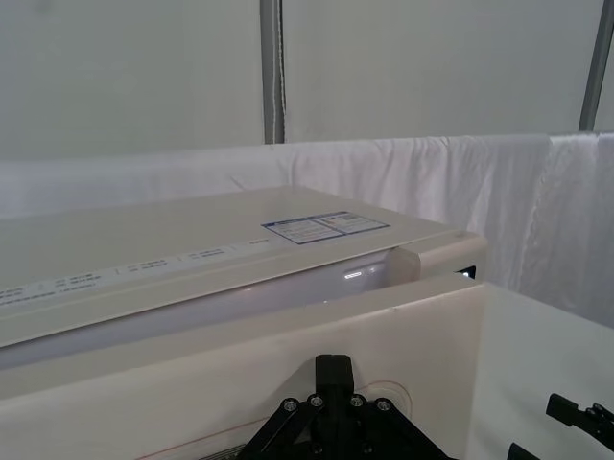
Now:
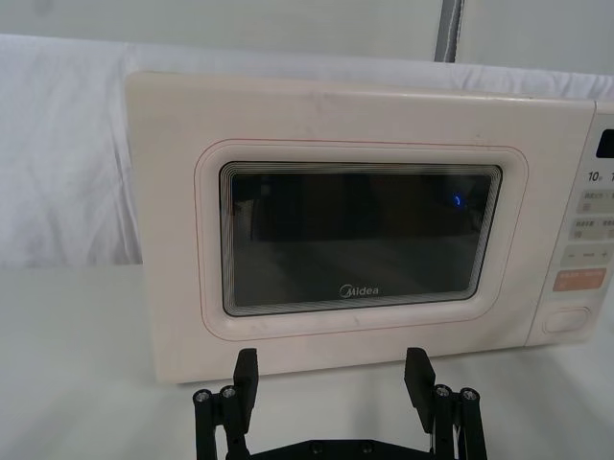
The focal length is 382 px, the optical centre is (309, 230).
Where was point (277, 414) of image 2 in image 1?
out of view
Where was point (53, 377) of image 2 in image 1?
out of view
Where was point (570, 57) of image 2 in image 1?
[389, 113]
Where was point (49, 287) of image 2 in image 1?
out of view
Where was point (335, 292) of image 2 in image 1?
out of view
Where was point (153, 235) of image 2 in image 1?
out of view
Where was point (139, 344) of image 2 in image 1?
out of view
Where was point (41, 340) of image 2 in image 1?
out of view
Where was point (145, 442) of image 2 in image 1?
out of view
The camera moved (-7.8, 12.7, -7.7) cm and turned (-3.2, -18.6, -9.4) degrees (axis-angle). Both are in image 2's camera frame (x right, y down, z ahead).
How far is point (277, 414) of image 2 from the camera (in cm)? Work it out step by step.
Match in image 1: out of view, so can't triangulate
Depth ≈ 30.4 cm
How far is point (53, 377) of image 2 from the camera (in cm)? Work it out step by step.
Match in image 1: out of view, so can't triangulate
Depth ≈ 33.4 cm
